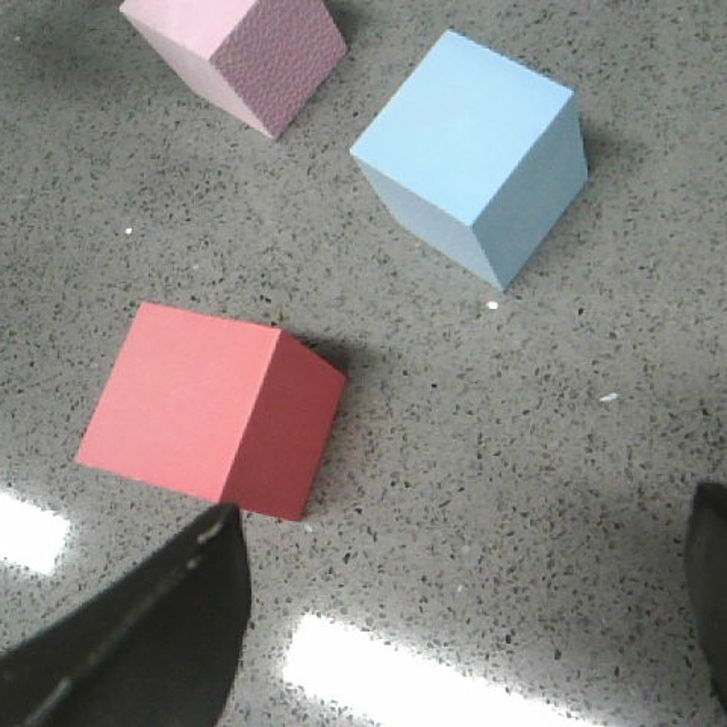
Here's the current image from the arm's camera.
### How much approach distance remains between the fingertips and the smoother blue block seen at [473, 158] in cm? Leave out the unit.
16.9

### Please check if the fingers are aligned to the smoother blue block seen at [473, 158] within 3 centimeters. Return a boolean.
false

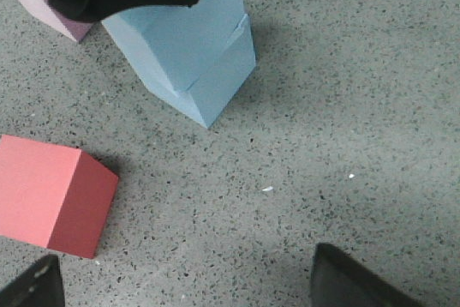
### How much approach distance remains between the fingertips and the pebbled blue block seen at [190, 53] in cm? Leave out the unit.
13.8

